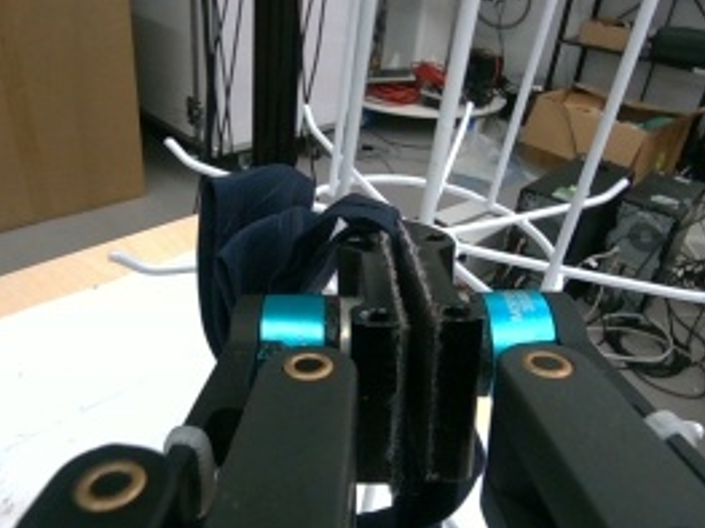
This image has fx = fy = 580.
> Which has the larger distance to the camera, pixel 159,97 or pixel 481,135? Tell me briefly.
Pixel 481,135 is the more distant one.
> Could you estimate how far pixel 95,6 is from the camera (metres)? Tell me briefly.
I'd estimate 1.67 meters.
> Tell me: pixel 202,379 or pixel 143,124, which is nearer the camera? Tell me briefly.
It's pixel 202,379.
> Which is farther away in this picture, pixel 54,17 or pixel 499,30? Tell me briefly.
I'd go with pixel 499,30.
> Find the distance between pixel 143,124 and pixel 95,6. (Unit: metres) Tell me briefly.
About 0.81 meters, straight-line.
